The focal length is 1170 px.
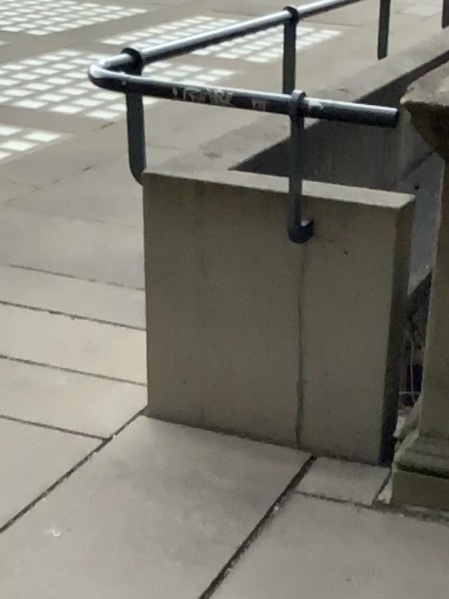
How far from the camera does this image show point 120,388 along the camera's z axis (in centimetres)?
387

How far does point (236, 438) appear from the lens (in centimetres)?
357

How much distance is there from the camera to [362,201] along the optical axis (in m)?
3.18

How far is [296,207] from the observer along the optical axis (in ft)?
10.7

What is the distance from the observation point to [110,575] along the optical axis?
9.42 feet

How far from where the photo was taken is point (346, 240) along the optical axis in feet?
10.6

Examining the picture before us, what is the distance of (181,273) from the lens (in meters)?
3.52

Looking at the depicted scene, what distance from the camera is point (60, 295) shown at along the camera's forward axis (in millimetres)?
4650
